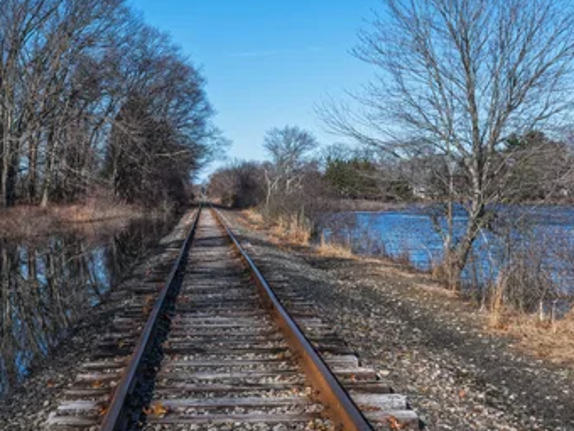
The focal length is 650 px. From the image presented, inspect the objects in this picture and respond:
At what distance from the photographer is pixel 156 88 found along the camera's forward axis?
4580 centimetres

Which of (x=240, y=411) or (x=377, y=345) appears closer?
(x=240, y=411)

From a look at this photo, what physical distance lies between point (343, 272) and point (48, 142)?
30.8m

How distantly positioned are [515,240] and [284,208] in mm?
20301

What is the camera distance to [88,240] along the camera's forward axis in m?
24.9

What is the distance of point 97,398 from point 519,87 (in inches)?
404

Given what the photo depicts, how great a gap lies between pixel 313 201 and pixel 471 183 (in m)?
15.4

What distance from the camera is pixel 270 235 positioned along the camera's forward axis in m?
28.1

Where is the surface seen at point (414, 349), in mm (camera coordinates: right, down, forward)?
(1457, 1522, 7592)

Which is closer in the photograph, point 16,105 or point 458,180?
point 458,180

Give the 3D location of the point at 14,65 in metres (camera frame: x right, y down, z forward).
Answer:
(-14.74, -8.12, 34.53)

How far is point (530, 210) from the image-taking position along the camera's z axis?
12.6m

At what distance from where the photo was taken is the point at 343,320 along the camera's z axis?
9.15 meters

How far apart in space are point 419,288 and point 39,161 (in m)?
32.6

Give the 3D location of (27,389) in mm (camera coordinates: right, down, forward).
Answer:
(-2478, 1659, 6255)

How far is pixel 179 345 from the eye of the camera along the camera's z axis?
7417 millimetres

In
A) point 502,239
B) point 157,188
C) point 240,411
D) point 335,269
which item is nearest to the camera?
point 240,411

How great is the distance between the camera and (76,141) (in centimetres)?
3895

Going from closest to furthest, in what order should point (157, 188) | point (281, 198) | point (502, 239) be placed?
point (502, 239) → point (281, 198) → point (157, 188)

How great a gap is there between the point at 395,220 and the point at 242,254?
1839cm

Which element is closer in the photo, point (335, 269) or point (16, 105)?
point (335, 269)

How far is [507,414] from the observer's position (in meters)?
5.33

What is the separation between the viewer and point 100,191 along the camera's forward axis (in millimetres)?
42172
